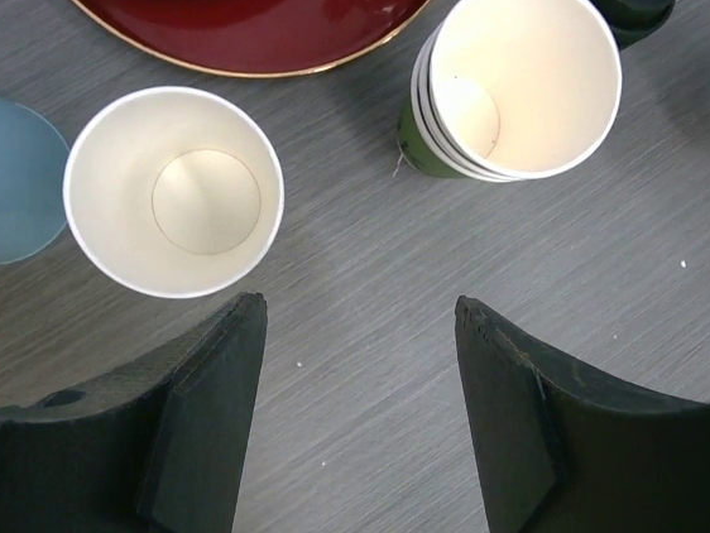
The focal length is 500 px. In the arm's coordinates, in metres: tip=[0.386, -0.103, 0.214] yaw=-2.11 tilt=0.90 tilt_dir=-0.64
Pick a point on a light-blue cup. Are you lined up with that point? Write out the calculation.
Light-blue cup: pixel (17, 154)
Spot straight below the gripper: (327, 273)
Gap right in the image ≈ -0.163 m
Gap up in the image ≈ 0.066 m
Image right, in the arm's axes = (cos(yaw), sin(yaw)) = (cos(-2.11), sin(-2.11)) = (-0.513, -0.858)
Image up, in the arm's axes = (-sin(yaw), cos(yaw)) = (0.858, -0.513)
Move = gap right · image right + gap up · image up = -0.163 · (-0.513, -0.858) + 0.066 · (0.858, -0.513) = (0.140, 0.106) m
Target = tip + move = (0.386, -0.103) + (0.140, 0.106) = (0.526, 0.003) m
Length of the move = √(0.140² + 0.106²) = 0.176 m
Lined up (within 0.02 m)? 0.176 ≥ 0.02, so no
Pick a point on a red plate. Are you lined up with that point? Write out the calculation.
Red plate: pixel (300, 18)
Spot straight below the gripper: (327, 273)
Gap right in the image ≈ -0.019 m
Gap up in the image ≈ 0.174 m
Image right, in the arm's axes = (cos(yaw), sin(yaw)) = (cos(-2.11), sin(-2.11)) = (-0.513, -0.858)
Image up, in the arm's axes = (-sin(yaw), cos(yaw)) = (0.858, -0.513)
Move = gap right · image right + gap up · image up = -0.019 · (-0.513, -0.858) + 0.174 · (0.858, -0.513) = (0.159, -0.073) m
Target = tip + move = (0.386, -0.103) + (0.159, -0.073) = (0.545, -0.176) m
Length of the move = √(0.159² + (-0.073)²) = 0.175 m
Lined up (within 0.02 m)? 0.175 ≥ 0.02, so no
